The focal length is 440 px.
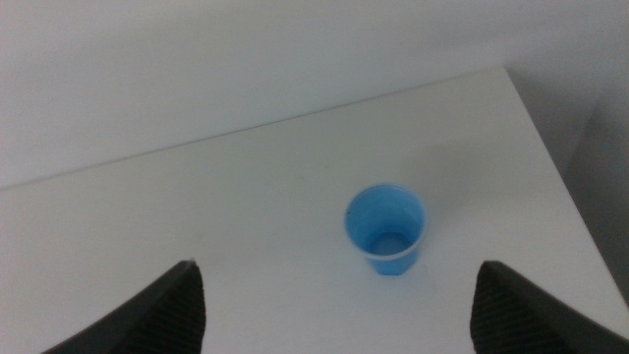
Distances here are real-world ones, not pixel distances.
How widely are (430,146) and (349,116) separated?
0.345ft

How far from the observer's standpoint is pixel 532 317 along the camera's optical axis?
8.9 cm

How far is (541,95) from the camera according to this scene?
58.0cm

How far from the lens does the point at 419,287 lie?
0.409 m

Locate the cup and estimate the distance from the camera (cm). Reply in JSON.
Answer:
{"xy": [386, 230], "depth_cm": 43.7}

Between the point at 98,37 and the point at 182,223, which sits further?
the point at 182,223

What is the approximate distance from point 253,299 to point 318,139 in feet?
0.659

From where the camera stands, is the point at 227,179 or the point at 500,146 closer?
the point at 500,146

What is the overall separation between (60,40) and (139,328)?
1.414 ft

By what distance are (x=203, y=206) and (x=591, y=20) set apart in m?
0.479

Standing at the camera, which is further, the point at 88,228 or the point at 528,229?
the point at 88,228

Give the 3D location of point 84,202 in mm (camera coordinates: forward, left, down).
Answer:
(566, 284, 29)

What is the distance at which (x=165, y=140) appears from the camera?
559 millimetres

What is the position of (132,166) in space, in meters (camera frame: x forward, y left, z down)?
(0.579, 0.228, -0.016)

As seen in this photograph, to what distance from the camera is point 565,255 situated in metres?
0.394

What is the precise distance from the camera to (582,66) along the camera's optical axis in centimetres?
54.4

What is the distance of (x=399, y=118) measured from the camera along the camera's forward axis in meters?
0.518

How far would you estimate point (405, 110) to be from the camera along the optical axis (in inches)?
20.55
